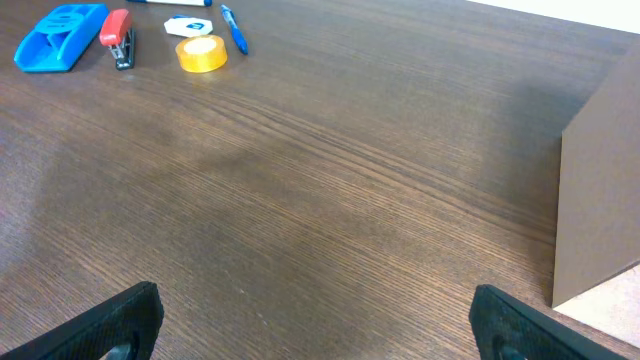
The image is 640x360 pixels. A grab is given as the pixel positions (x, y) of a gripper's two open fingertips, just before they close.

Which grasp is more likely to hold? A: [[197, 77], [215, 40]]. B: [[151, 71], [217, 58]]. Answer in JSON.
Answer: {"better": "A", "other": "finger_hits_object"}

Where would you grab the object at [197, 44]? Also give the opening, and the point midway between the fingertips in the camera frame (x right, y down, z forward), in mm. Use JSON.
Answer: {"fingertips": [[171, 63], [234, 51]], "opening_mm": 76, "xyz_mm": [-137, -146, 389]}

